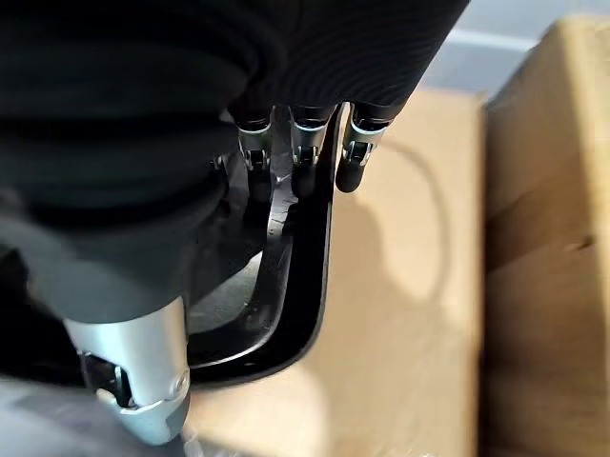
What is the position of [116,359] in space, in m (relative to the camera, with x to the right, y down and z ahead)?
(-0.042, 0.028, 0.073)

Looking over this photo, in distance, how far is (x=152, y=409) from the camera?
84mm

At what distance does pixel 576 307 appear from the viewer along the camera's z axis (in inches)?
5.78

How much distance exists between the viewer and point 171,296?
2.80 inches

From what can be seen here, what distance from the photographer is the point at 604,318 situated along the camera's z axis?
0.131m

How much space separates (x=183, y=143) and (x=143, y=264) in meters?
0.026

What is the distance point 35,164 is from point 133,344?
45 millimetres

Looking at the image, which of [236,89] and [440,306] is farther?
[440,306]

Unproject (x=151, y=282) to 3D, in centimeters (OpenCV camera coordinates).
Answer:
(-3.0, 0.8, 6.5)

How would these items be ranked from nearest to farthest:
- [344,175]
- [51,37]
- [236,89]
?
[51,37] < [236,89] < [344,175]

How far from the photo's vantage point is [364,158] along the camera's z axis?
143mm

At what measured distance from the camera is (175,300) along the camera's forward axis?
73mm

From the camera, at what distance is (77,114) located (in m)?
0.042

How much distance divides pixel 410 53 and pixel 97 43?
2.49 inches

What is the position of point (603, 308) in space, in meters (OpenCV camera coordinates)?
(0.140, 0.029, 0.133)

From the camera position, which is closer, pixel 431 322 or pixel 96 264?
pixel 96 264

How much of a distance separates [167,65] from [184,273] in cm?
4.3

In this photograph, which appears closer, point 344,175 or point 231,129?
point 231,129

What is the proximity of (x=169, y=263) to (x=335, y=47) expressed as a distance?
58 mm

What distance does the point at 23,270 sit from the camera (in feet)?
0.539

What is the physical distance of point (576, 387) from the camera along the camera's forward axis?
139 mm

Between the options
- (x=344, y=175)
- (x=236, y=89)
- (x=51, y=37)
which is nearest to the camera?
(x=51, y=37)

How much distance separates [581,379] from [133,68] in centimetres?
20.2
